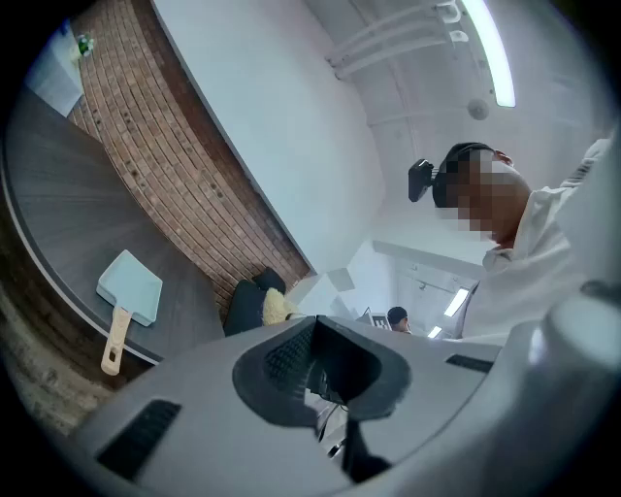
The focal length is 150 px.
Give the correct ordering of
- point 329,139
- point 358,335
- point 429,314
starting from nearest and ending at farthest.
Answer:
point 358,335 → point 329,139 → point 429,314

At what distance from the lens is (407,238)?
1.44m

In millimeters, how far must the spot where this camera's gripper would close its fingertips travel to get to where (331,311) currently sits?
1783

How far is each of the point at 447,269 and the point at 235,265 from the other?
193.8 cm

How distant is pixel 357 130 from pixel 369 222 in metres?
1.14

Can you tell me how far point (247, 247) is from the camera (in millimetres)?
1069

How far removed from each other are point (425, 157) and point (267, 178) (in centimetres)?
186.5

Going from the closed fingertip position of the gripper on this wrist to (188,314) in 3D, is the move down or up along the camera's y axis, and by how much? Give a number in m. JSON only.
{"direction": "down", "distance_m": 0.196}

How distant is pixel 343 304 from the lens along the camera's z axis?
1.86m

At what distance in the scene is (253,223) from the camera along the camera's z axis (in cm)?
105.8

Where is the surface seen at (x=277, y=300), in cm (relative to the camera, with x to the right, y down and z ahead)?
(-4.6, 7.4, 18.9)

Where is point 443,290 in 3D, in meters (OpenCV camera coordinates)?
(2.857, 0.966, 2.471)

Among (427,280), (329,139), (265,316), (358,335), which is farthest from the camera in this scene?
(427,280)

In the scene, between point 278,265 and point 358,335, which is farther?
point 278,265

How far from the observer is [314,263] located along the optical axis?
1.38m

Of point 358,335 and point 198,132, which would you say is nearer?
point 358,335

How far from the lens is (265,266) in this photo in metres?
1.21

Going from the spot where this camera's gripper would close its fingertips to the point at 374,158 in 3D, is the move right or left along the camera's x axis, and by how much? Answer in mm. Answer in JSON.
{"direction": "right", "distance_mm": 804}

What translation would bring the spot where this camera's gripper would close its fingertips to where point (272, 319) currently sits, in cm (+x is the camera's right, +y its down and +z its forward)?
(-5.6, 3.6, 5.3)

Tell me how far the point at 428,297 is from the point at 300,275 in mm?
3415

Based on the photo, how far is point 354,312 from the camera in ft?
7.07

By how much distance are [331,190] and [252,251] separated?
87.8 centimetres

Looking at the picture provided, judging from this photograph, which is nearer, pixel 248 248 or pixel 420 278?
pixel 248 248

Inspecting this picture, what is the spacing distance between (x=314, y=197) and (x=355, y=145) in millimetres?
859

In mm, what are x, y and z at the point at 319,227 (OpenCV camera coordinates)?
(68, -170, 1311)

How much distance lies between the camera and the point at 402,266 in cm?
295.0

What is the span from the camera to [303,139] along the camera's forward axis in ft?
3.25
